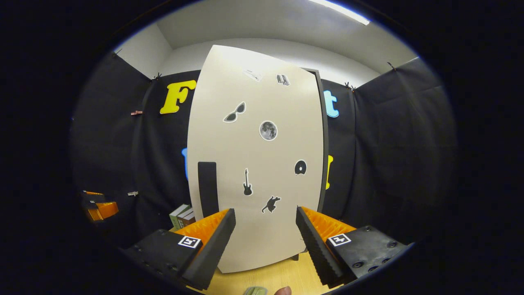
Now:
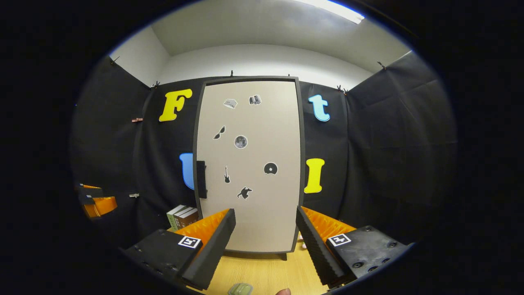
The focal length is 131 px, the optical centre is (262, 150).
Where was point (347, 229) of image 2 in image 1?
on the gripper
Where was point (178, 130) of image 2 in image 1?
[180, 123]
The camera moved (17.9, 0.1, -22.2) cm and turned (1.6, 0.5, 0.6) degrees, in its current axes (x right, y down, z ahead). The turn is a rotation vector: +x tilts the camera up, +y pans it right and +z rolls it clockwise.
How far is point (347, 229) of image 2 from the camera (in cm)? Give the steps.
In image 1: it moves with the camera, so can't triangulate
Depth ≈ 7.4 cm
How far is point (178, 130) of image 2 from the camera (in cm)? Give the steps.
In image 1: (180, 123)
Lens distortion: too large to triangulate
Depth ≈ 84.7 cm
